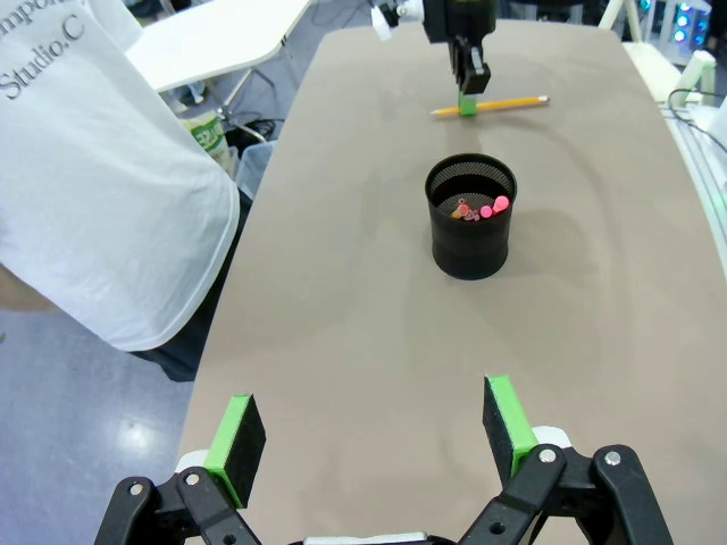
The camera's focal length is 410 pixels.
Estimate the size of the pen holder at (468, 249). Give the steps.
Real size ≈ 12.5 cm
Edge pixels: (470, 153), (470, 278)
Size in pixels = 278 - 153 = 125 px
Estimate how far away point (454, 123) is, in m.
0.539
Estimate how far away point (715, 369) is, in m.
0.306
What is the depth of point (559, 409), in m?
0.334
